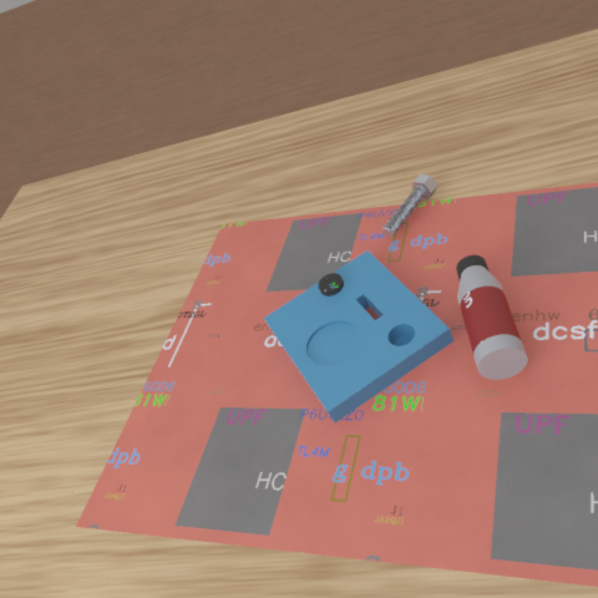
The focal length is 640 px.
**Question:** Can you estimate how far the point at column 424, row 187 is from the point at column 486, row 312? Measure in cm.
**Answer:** 23.6

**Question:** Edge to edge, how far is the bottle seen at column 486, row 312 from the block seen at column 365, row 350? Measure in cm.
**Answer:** 1.4

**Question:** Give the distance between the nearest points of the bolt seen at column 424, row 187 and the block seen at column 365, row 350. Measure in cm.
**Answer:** 3.6

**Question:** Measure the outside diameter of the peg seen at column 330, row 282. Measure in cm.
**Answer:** 2.7

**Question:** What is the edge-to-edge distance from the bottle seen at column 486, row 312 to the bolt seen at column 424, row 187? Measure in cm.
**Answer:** 11.0

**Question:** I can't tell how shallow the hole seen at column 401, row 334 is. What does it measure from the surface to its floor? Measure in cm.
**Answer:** 1.7

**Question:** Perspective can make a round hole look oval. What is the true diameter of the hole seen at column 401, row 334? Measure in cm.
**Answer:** 2.7

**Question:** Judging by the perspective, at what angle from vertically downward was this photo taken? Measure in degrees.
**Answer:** 49

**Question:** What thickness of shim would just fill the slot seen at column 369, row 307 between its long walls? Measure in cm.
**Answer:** 1.0

